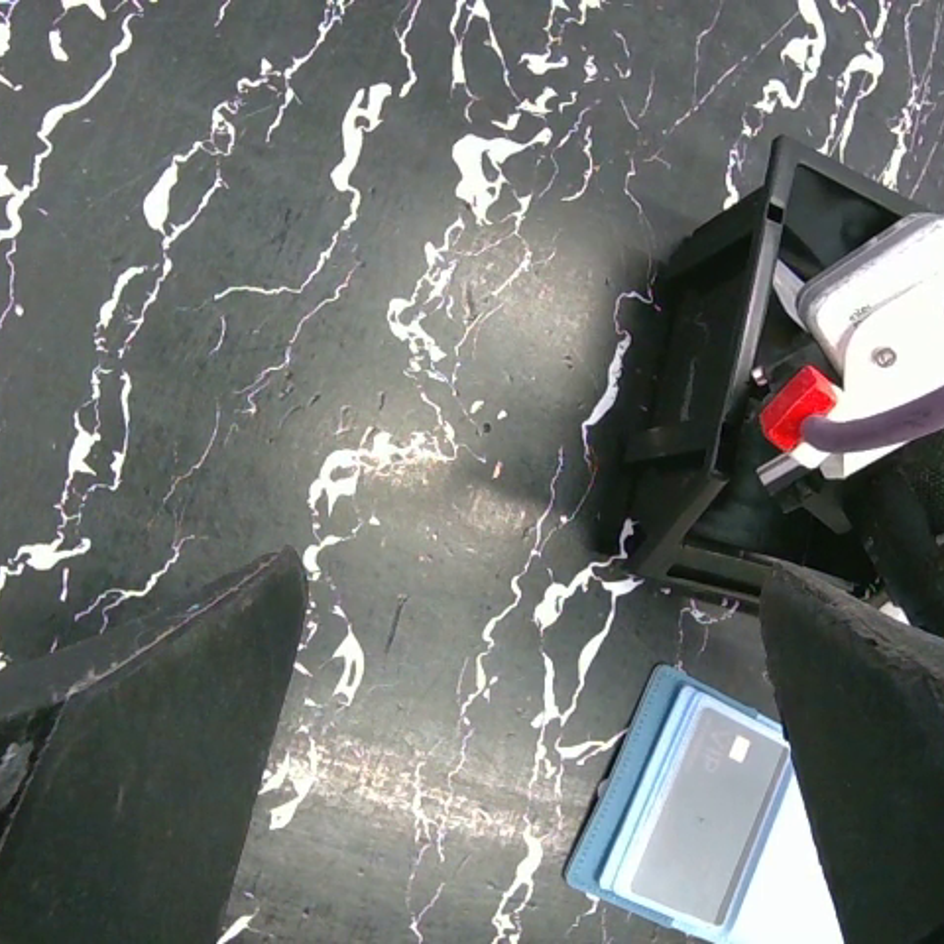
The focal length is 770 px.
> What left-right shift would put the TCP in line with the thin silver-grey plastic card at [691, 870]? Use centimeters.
7.0cm right to line up with the thin silver-grey plastic card at [691, 870].
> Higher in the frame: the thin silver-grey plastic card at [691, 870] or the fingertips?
The fingertips are higher in the frame.
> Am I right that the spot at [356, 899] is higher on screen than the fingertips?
No.
